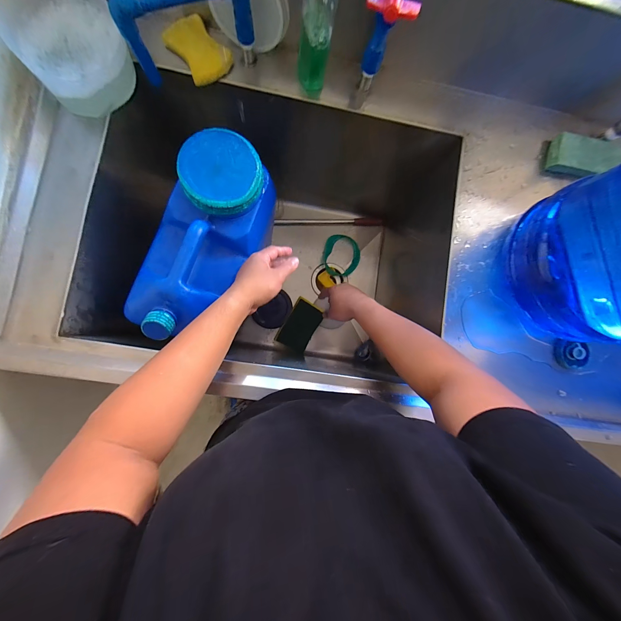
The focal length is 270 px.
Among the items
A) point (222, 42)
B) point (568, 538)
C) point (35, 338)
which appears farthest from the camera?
point (222, 42)

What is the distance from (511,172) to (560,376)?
0.381 metres

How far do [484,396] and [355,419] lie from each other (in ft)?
0.469

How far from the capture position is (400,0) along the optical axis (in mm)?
328

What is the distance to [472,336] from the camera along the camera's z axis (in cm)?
47.2

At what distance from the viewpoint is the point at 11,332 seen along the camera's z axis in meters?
0.391

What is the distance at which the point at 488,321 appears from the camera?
0.478 meters

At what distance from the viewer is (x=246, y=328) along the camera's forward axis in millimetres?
793

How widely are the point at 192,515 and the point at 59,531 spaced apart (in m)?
0.084

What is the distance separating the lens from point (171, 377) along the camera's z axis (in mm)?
286

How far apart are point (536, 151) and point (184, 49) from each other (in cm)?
64.4

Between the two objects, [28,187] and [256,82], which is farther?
[256,82]

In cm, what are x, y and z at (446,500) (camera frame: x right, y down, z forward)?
(8.5, 11.8, 16.8)

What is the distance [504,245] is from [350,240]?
17.84 inches

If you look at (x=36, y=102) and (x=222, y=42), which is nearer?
(x=36, y=102)

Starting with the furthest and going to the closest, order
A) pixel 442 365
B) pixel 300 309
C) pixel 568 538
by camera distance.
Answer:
pixel 300 309 > pixel 442 365 > pixel 568 538

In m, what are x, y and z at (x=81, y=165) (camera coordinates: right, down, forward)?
(-0.361, -0.229, 0.424)

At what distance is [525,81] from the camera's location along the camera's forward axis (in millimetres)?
488

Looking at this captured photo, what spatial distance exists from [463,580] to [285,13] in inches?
25.66

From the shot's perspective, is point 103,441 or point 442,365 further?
point 442,365

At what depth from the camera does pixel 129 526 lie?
18.7cm

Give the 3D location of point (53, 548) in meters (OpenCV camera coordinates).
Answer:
(-0.152, 0.141, 0.159)

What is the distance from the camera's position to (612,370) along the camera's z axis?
0.488 meters
